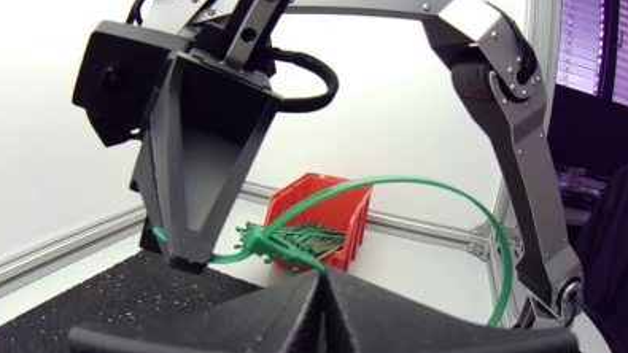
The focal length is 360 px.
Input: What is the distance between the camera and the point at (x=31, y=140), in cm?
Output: 44 centimetres from the camera.
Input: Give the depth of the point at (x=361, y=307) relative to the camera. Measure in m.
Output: 0.07 metres or so.
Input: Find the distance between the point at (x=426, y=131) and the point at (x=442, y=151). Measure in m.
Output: Close to 0.06 metres.
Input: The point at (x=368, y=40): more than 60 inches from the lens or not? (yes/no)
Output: no
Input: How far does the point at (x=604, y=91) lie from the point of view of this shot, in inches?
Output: The point at (x=604, y=91) sits about 71 inches away.
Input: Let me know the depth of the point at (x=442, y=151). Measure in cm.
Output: Its depth is about 77 centimetres.
